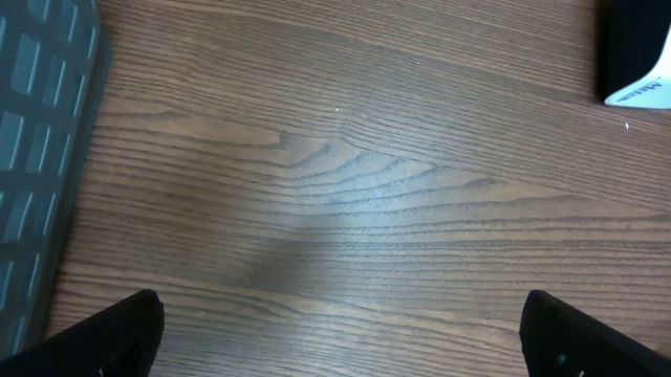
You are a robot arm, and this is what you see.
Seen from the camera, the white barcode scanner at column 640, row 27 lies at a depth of 27.3 centimeters.
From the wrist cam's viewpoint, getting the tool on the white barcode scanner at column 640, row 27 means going up.
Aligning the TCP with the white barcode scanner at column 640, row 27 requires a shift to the right.
